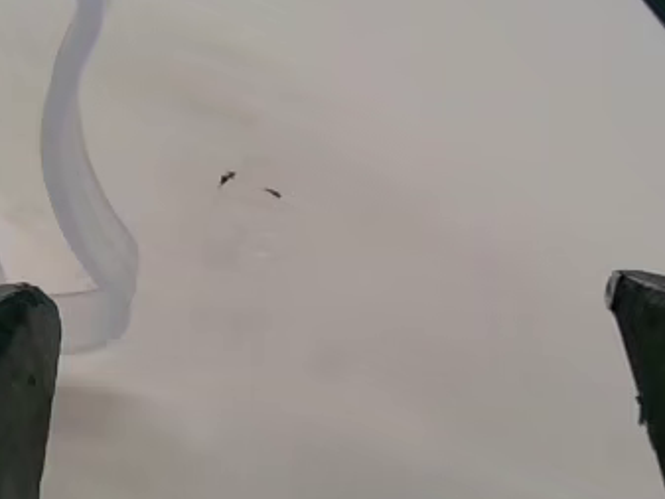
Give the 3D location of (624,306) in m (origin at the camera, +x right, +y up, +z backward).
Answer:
(0.037, -0.007, -0.099)

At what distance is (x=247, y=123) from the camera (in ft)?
0.68

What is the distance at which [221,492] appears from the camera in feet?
0.45

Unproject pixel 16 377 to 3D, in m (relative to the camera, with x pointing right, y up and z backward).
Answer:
(-0.033, -0.013, -0.078)

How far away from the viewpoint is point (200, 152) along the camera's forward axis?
0.649 ft

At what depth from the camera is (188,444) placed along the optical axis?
14.2 cm

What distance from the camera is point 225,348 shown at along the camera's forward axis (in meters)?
0.16

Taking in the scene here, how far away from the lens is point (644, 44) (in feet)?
0.88

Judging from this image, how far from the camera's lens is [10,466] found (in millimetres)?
74

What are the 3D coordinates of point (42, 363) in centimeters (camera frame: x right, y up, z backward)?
(-3.4, -1.3, -8.8)

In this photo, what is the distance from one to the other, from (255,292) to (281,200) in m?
0.03

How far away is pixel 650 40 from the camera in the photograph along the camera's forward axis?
270mm

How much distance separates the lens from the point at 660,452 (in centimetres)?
8.8
